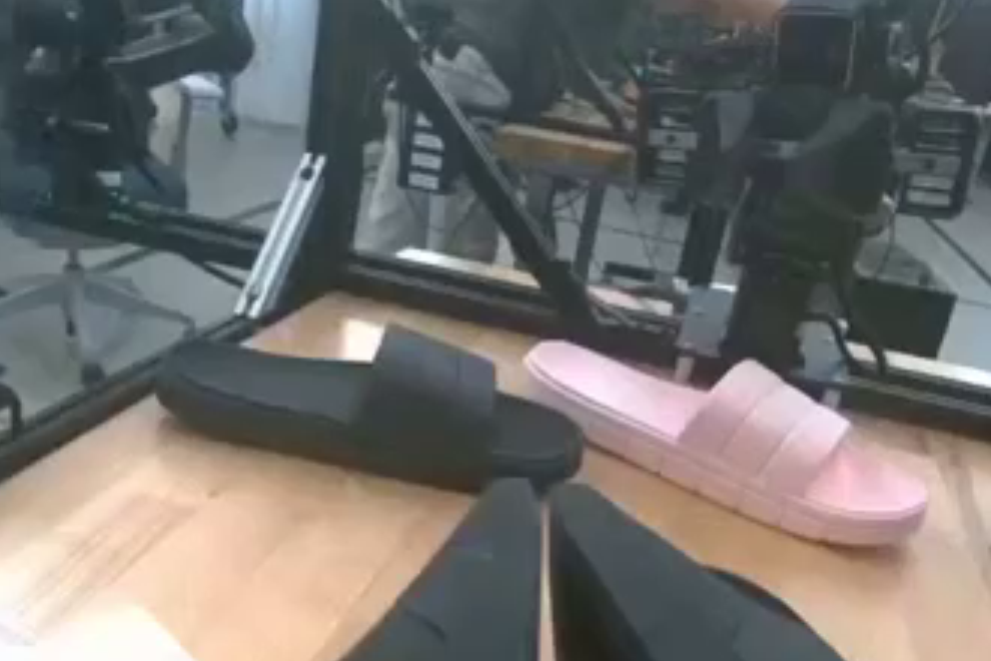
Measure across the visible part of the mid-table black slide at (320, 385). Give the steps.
True span ≈ 23.1 cm
Edge pixels: (172, 353), (580, 443)
Span in the image = √((580 − 172)² + (443 − 353)²) = 418 px
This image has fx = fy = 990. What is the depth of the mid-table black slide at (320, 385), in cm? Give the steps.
Distance = focal length × true span ÷ span in the image = 990 × 23.1 ÷ 418 = 54.7 cm
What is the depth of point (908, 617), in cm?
46.0
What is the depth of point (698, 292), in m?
0.788
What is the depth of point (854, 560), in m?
0.507
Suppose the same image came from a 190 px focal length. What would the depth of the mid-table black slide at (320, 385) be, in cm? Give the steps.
Distance = focal length × true span ÷ span in the image = 190 × 23.1 ÷ 418 = 10.5 cm
